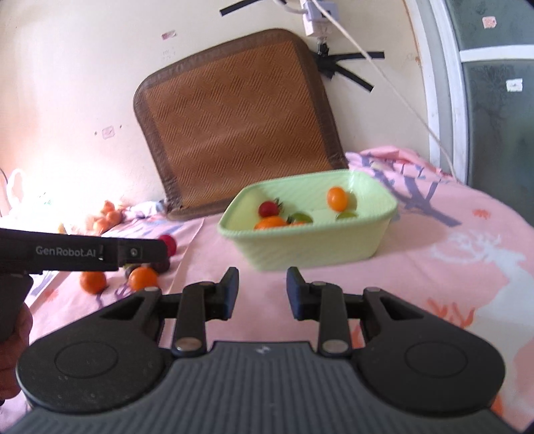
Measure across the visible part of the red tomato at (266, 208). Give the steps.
True span ≈ 3.1 cm
Edge pixels: (258, 210), (280, 206)
Span in the image = √((280 − 258)² + (210 − 206)²) = 22 px
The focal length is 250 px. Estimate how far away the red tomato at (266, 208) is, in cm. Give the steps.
Distance from the camera = focal length × true span / span in the image = 250 × 3.1 / 22 = 35.2 cm
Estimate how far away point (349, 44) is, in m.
0.412
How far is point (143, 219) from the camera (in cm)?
51.2
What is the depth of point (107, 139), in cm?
48.6
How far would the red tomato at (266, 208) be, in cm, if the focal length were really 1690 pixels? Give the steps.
Distance from the camera = focal length × true span / span in the image = 1690 × 3.1 / 22 = 238.1 cm
